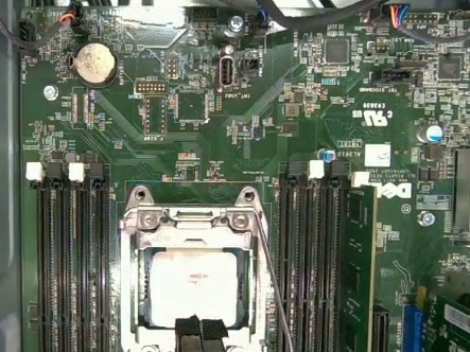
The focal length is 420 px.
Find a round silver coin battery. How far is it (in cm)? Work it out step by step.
Location: (94, 65)
Endpoints: (82, 47), (109, 81)
Size in the image = √((109 - 82)² + (81 - 47)²) = 43 px
True size ≈ 2.2 cm
Depth = focal length · true size / size in the image = 420 · 2.2 / 43 = 21.5 cm
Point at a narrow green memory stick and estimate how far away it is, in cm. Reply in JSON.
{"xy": [359, 276], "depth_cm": 19.9}
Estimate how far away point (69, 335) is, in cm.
22.3
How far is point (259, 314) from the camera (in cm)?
22.2
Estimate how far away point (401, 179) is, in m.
0.22
